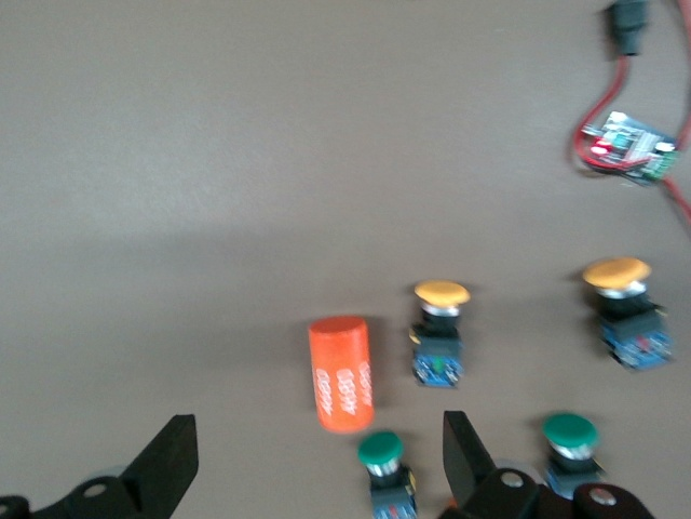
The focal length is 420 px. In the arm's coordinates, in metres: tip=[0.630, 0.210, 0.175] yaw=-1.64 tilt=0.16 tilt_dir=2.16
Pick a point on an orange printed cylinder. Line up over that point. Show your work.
Orange printed cylinder: pixel (340, 373)
Going straight down, the gripper lands at: (365, 297)
Offset right in the image ≈ -0.016 m
Offset up in the image ≈ -0.049 m
Image right, in the arm's axes = (cos(yaw), sin(yaw)) = (cos(-1.64), sin(-1.64)) = (-0.069, -0.998)
Image up, in the arm's axes = (-sin(yaw), cos(yaw)) = (0.998, -0.069)
Move = offset right * image right + offset up * image up = -0.016 * (-0.069, -0.998) + (-0.049) * (0.998, -0.069) = (-0.048, 0.019) m
New position = tip + move = (0.630, 0.210) + (-0.048, 0.019) = (0.582, 0.229) m
Length of the move = sqrt((-0.048)^2 + 0.019^2) = 0.052 m
Lined up to begin with (within 0.02 m)? 0.052 >= 0.02, so no
